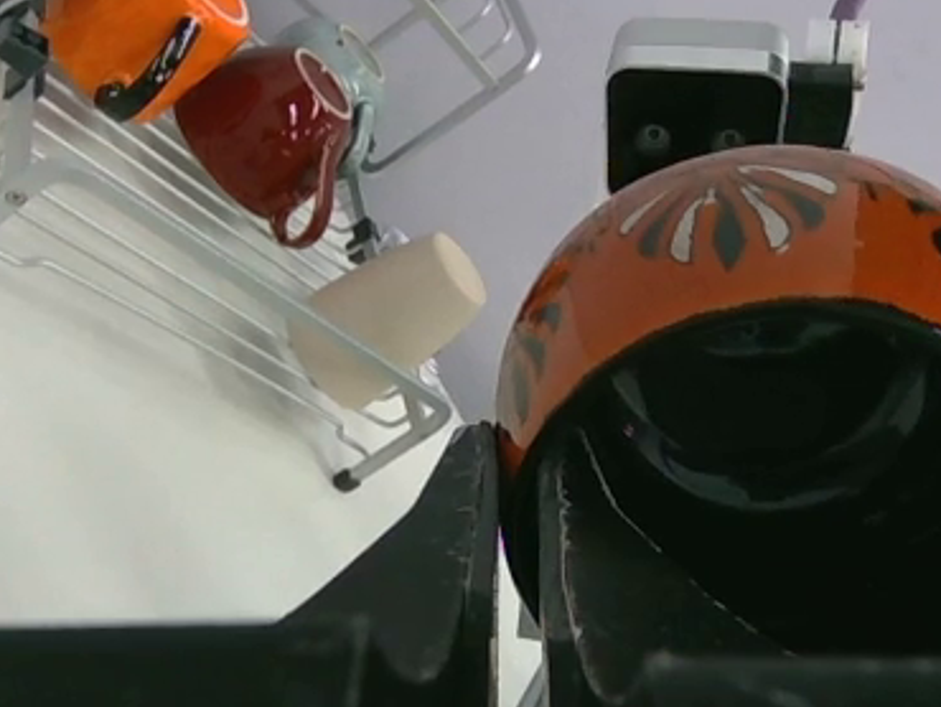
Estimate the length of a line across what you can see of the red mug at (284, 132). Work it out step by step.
Actual size ≈ 10.6 cm
Opposite edges: (226, 191), (338, 79)
Size in the image = √((338 - 226)² + (191 - 79)²) = 158 px
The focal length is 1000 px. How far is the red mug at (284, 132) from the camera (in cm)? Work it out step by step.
Depth = focal length × actual size / size in the image = 1000 × 10.6 / 158 = 67.1 cm
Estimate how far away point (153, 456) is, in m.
0.512
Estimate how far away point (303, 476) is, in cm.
62.3
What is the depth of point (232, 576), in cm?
51.9
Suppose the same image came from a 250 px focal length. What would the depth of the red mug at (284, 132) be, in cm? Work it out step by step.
Depth = focal length × actual size / size in the image = 250 × 10.6 / 158 = 16.8 cm
